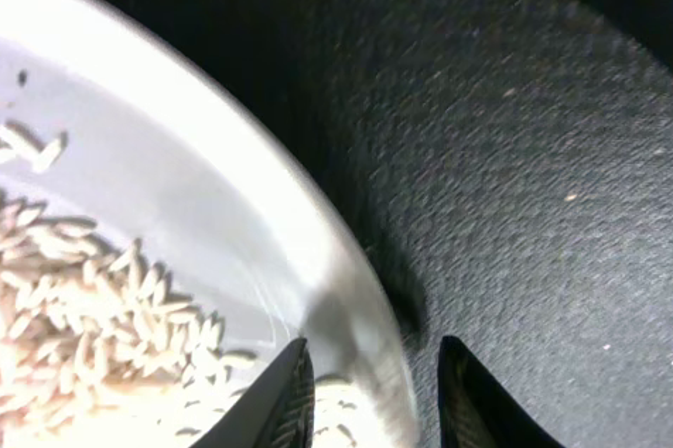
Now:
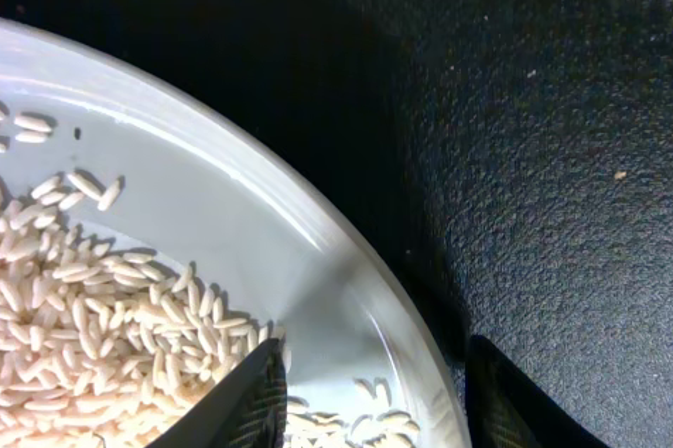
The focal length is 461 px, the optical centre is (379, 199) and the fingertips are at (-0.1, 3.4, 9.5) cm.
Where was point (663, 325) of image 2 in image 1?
[584, 336]
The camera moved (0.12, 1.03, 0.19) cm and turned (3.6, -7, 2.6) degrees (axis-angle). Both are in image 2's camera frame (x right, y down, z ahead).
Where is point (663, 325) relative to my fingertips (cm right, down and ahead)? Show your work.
Match in image 1: (584, 336)
Lens distortion: small
Without the rotation = (584, 336) rotated by (-3.6, 7, -2.6) degrees = (669, 367)
Parallax in y = 367 - 325 = 42 px
Pixels from centre = 367 - 199 = 168 px
Depth = (focal length * move down - pixels from centre * move ahead) / parallax = (461 * 1.03 - 168 * 0.19) / 42 = (474.83 - 31.92) / 42 = 442.91 / 42 = 10.5 cm
Right of the camera = (x - centre x) * depth / focal length = (663 - 379) * 10.5 / 461 = 6.5 cm
Down from the camera = (y - centre y) * depth / focal length = (325 - 199) * 10.5 / 461 = 2.9 cm
From the fingertips = (right, down, depth) - fingertips = (6.5, 2.9, 10.5) - (-0.1, 3.4, 9.5) = (6.6, -0.5, 1.0) cm
If I closed now, would that point be between the fingertips? no
